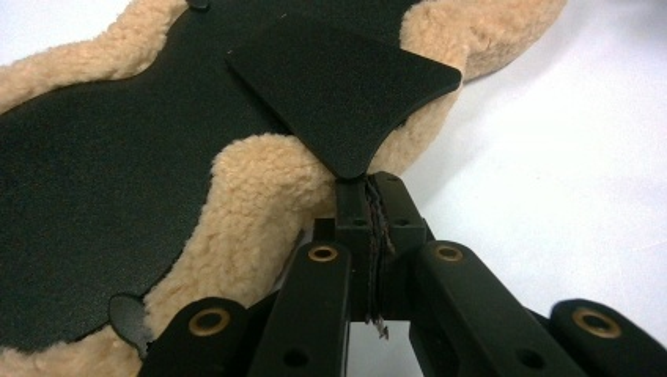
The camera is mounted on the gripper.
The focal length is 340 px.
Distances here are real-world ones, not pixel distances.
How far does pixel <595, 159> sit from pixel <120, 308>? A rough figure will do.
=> roughly 0.16 meters
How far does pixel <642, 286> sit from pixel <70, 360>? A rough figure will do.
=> roughly 0.16 meters
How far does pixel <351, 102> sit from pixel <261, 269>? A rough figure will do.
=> roughly 0.05 meters
